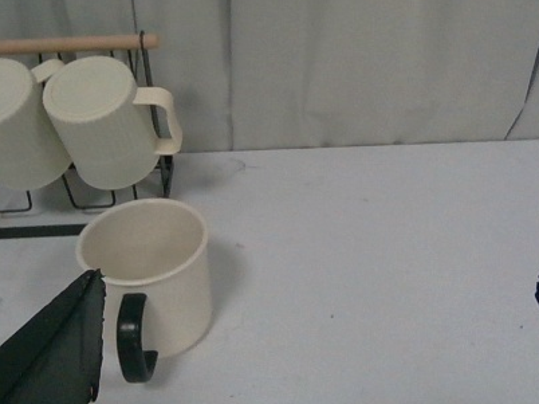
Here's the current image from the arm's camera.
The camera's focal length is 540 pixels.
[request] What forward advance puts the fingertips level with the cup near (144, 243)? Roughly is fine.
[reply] 27 cm
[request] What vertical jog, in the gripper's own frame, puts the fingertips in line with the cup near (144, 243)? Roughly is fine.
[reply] 22 cm down
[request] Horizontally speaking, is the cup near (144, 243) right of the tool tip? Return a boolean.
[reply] false
